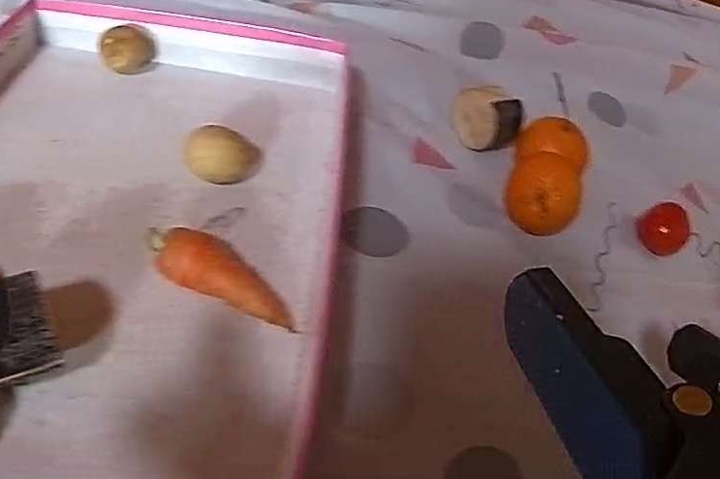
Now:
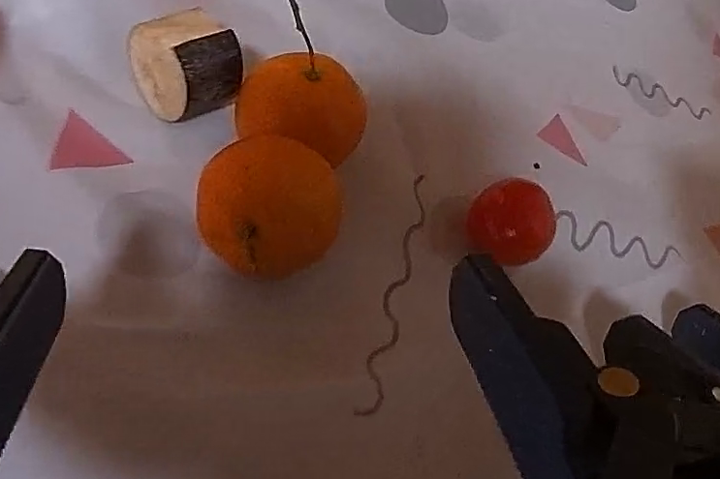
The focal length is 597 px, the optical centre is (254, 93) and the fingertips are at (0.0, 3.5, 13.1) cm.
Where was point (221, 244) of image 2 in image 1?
[521, 212]
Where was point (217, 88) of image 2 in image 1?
[508, 132]
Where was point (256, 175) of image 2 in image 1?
[546, 175]
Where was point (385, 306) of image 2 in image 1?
[596, 263]
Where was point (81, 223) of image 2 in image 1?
[436, 194]
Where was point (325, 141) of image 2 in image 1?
[570, 167]
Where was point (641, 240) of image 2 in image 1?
out of view
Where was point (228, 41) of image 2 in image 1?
[516, 105]
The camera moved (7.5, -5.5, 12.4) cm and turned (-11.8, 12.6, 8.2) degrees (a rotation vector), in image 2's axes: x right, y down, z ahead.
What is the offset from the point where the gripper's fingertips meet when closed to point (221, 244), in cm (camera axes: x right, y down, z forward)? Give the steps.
In image 1: (521, 212)
Lens distortion: large, but it has little effect on this depth
Corrected for the turn = (521, 212) rotated by (11.8, -12.6, -8.2) degrees = (377, 57)
Parallax in y = 57 - 244 = -187 px
Pixels from centre = 57 - 93 = -36 px
Depth = (focal length * move down - pixels from centre * move ahead) / parallax = (597 * (-5.5) - (-36) * 12.4) / (-187) = (-3283.5 - (-446.4)) / (-187) = -2837.1 / (-187) = 15.2 cm
Right of the camera = (x - centre x) * depth / focal length = (221 - 254) * 15.2 / 597 = -0.8 cm
Down from the camera = (y - centre y) * depth / focal length = (244 - 93) * 15.2 / 597 = 3.8 cm
Offset = (right, down, depth) - fingertips = (-0.8, 3.8, 15.2) - (0.0, 3.5, 13.1) = (-0.8, 0.3, 2.1) cm
Is that point where the fingertips would close? no
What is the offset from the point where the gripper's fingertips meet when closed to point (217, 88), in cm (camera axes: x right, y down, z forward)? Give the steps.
In image 1: (508, 132)
Lens distortion: too large to triangulate
Depth by eye: about 18.4 cm
Right of the camera = (x - centre x) * depth / focal length = (217 - 254) * 18.4 / 597 = -1.1 cm
Down from the camera = (y - centre y) * depth / focal length = (88 - 93) * 18.4 / 597 = -0.2 cm
Offset = (right, down, depth) - fingertips = (-1.1, -0.2, 18.4) - (0.0, 3.5, 13.1) = (-1.1, -3.7, 5.3) cm
Is that point where the fingertips would close? no
